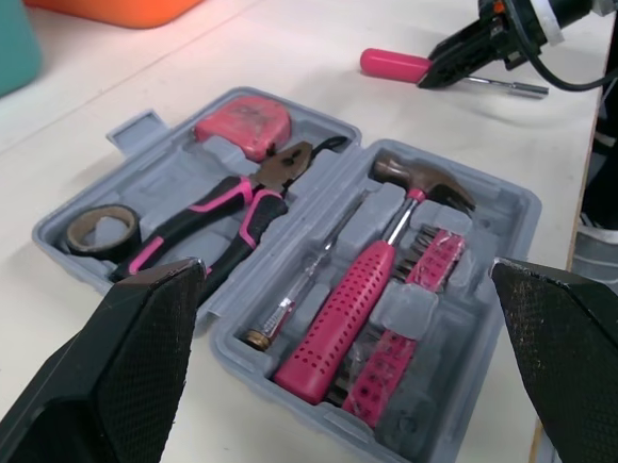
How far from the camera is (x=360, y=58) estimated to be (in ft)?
1.33

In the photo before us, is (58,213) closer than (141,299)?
No

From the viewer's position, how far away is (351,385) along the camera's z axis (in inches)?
7.64

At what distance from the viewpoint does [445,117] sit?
0.37 m

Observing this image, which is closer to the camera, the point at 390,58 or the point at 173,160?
the point at 173,160

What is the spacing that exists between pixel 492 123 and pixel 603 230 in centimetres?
110.7

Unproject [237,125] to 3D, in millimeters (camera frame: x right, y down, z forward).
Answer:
(-54, -80, 317)

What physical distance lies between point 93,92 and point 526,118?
1.292 ft

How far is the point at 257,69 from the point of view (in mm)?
415

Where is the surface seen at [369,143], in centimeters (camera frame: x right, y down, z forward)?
(4.9, -7.2, 34.3)

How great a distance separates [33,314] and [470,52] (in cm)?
38.0

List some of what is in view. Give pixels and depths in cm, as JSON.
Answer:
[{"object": "pink tape measure", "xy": [246, 122], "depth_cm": 31.8}, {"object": "tape roll", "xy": [100, 227], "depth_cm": 26.0}, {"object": "hammer", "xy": [352, 306], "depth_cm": 22.0}]

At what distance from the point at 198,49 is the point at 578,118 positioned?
0.38 meters

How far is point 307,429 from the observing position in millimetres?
196

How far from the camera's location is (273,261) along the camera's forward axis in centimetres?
23.5

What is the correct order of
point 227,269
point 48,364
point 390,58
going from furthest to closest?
point 390,58
point 227,269
point 48,364

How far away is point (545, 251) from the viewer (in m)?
0.28

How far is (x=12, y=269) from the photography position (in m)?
0.25
